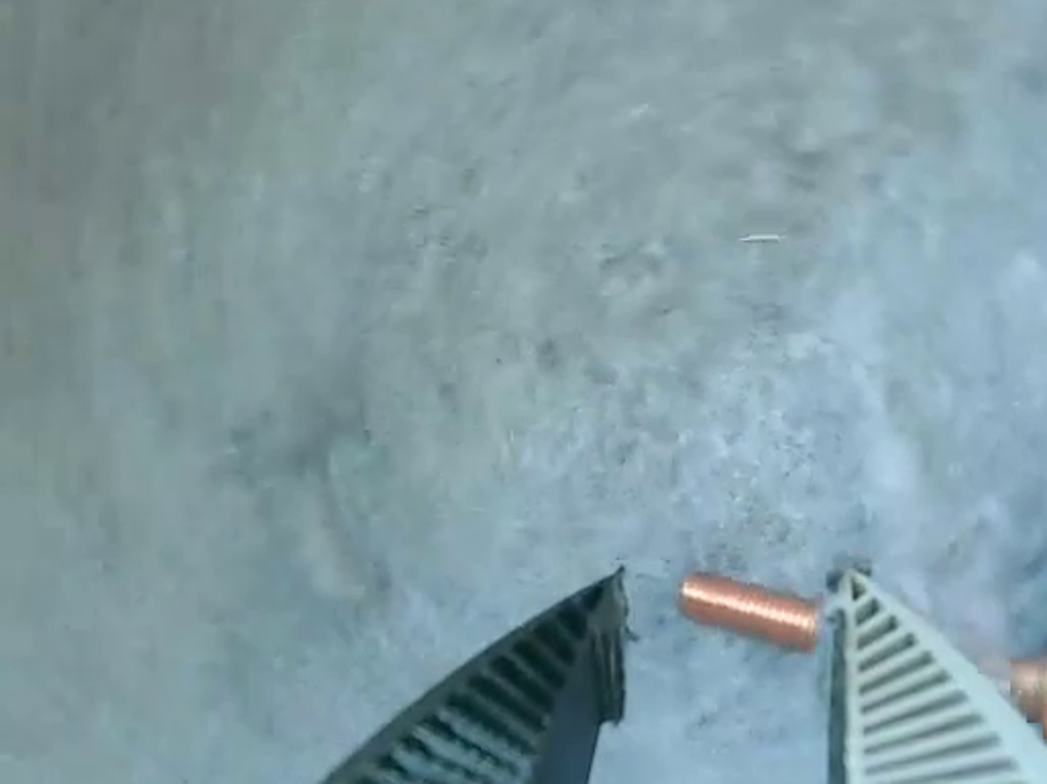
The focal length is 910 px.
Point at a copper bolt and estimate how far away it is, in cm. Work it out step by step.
Location: (736, 605)
Endpoints: (681, 592), (817, 628)
Size in pixels = sqrt((817 - 681)^2 + (628 - 592)^2) = 141 px
Actual size: about 2.7 cm
Distance = focal length * actual size / size in pixels = 910 * 2.7 / 141 = 17.4 cm
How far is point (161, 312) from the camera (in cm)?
23.4
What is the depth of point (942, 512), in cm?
16.7
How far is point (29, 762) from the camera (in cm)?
24.3
